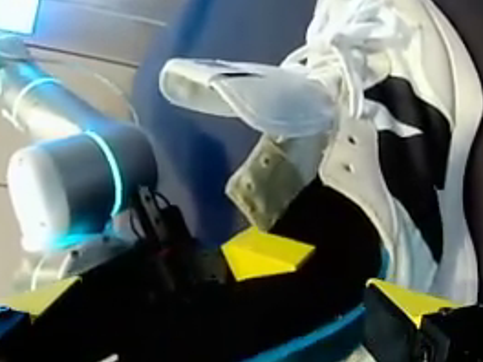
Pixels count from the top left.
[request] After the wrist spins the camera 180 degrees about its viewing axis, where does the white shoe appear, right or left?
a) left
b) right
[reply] a
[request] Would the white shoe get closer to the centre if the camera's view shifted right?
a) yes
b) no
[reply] a
